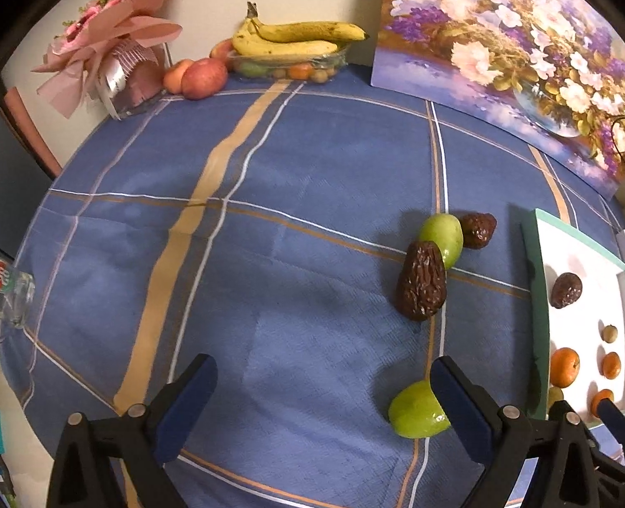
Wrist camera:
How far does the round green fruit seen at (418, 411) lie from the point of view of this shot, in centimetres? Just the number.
12.3
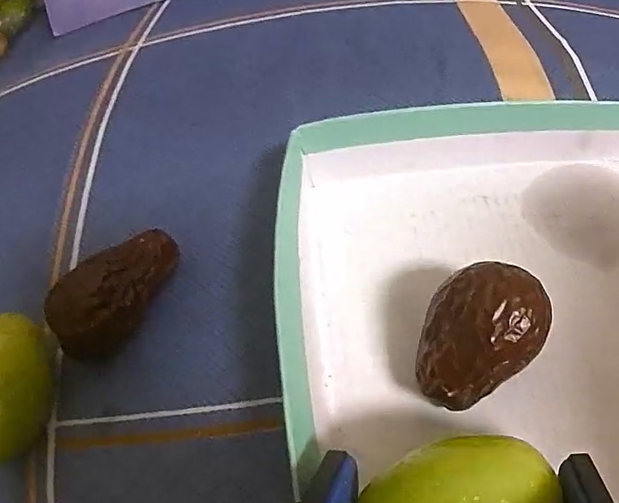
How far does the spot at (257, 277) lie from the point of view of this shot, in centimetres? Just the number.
17.9
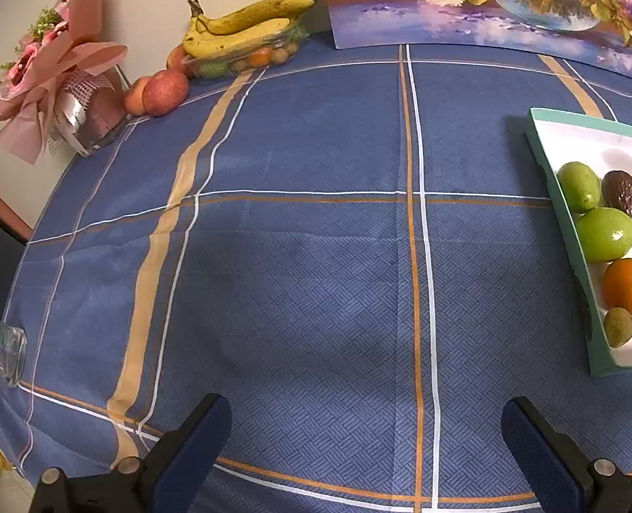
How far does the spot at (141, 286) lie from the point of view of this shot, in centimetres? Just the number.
26.6
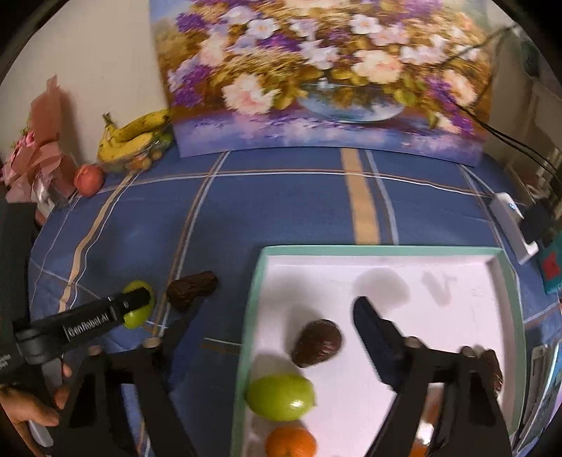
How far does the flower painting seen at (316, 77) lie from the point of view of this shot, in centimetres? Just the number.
24.4
